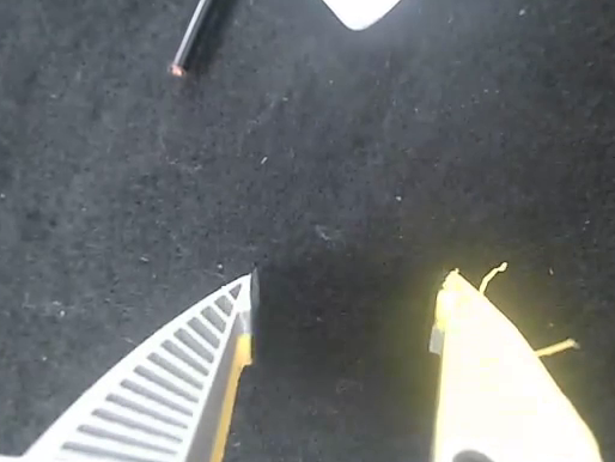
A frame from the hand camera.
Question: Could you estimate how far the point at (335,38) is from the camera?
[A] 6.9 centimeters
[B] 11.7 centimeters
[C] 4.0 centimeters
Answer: [B]

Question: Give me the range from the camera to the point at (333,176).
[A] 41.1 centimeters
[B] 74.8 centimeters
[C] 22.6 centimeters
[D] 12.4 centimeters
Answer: [D]

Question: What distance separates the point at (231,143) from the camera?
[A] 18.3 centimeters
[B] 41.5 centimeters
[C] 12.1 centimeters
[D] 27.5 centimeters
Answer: [C]

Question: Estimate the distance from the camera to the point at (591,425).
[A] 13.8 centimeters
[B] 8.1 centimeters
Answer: [A]

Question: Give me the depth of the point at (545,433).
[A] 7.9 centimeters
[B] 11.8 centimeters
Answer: [A]

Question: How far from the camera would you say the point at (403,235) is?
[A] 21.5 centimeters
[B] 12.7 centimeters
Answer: [B]

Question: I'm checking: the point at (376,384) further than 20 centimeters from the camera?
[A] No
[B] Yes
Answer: [A]

